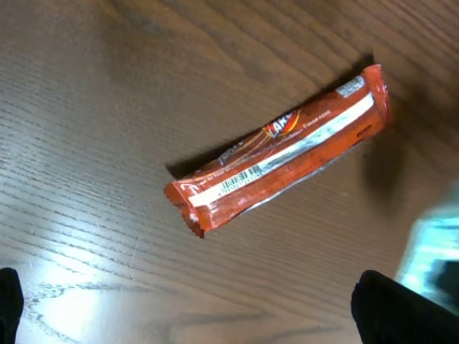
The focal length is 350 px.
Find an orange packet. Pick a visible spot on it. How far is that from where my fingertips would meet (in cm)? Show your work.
Where the fingertips would meet: at (182, 289), depth ≈ 9.5 cm
Orange packet: at (301, 142), depth ≈ 24.5 cm
Forward = object depth - fingertip depth = 24.5 - 9.5 = 15.0 cm
Right of the fingertips ≈ 8.2 cm
Down from the fingertips ≈ -5.1 cm
Straight-line distance = √(forward² + right² + down²) = √(15.0² + 8.2² + (-5.1)²) = 17.8 cm
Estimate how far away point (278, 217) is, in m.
0.286
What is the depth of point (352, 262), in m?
0.320
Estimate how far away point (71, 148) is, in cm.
23.3
